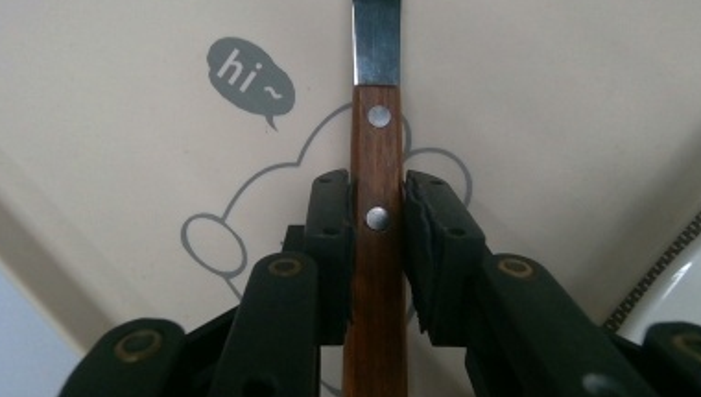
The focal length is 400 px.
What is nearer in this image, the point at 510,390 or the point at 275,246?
the point at 510,390

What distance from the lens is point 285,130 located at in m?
0.118

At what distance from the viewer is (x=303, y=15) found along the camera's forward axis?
0.121 metres

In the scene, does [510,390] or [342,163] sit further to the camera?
[342,163]

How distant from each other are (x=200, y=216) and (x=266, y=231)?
0.020m

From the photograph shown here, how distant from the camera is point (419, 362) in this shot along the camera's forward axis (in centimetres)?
10.9

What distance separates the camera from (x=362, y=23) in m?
0.101

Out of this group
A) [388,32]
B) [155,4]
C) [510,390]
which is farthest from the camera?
[155,4]

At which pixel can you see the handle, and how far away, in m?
[377,252], 0.092 m

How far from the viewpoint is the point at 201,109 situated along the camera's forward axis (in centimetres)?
12.0

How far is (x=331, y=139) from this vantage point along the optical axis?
11.6cm

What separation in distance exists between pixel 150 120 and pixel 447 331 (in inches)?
4.06

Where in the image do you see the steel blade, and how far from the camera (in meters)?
(377, 30), 0.102 meters

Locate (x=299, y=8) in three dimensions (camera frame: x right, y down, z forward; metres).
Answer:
(-0.015, -0.058, 0.121)

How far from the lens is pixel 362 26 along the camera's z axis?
0.331ft

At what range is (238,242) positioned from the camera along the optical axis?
11.5 cm

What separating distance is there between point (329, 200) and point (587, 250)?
7.1cm

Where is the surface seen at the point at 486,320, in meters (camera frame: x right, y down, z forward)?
(0.023, 0.021, 0.069)

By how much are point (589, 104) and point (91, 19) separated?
153mm
